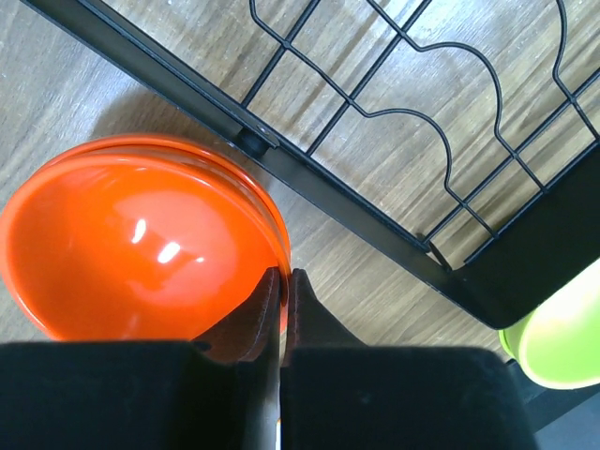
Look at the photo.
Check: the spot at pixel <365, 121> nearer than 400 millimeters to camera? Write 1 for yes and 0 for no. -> 1
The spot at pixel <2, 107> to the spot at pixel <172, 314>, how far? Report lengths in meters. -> Around 0.122 meters, point to point.
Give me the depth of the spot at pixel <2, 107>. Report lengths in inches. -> Roughly 6.5 inches.
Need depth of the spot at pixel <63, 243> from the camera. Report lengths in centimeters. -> The depth is 15.2 centimeters.
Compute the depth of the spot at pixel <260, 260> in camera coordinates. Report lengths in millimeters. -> The spot at pixel <260, 260> sits about 167 millimeters away.
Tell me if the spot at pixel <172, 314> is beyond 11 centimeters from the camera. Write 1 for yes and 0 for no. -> 1
